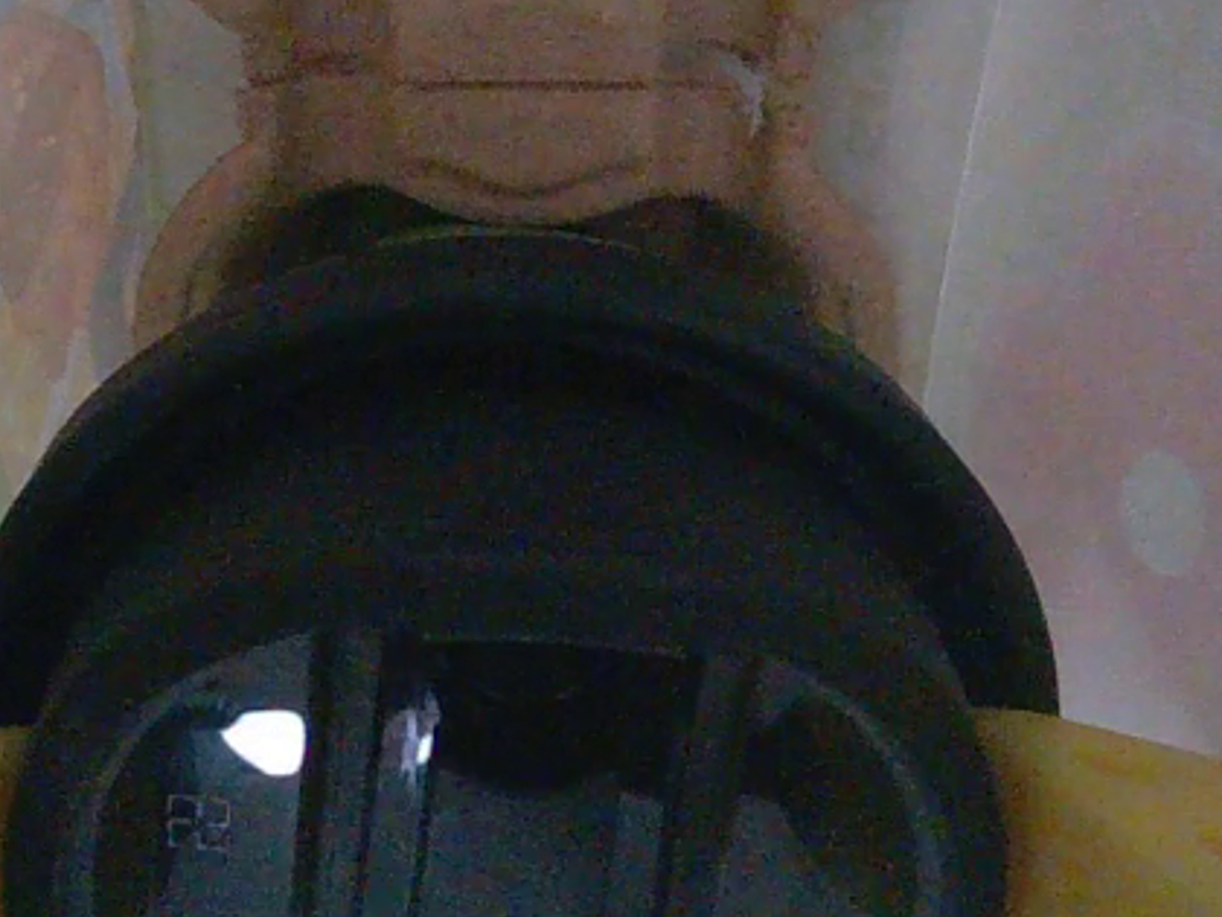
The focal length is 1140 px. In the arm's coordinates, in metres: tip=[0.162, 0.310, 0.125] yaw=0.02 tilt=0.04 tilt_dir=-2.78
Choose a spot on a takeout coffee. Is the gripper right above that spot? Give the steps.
Takeout coffee: pixel (501, 601)
Spot straight below the gripper: (502, 769)
Offset right in the image ≈ 0.001 m
Offset up in the image ≈ 0.026 m
Image right, in the arm's axes = (cos(yaw), sin(yaw)) = (cos(0.02), sin(0.02)) = (1.000, 0.020)
Image up, in the arm's axes = (-sin(yaw), cos(yaw)) = (-0.020, 1.000)
Move = offset right × image right + offset up × image up = 0.001 × (1.000, 0.020) + 0.026 × (-0.020, 1.000) = (0.000, 0.026) m
New position = tip + move = (0.162, 0.310) + (0.000, 0.026) = (0.162, 0.336) m
Distance to move = √(0.000² + 0.026²) = 0.026 m
Lined up (within 0.02 m)? 0.026 ≥ 0.02, so no
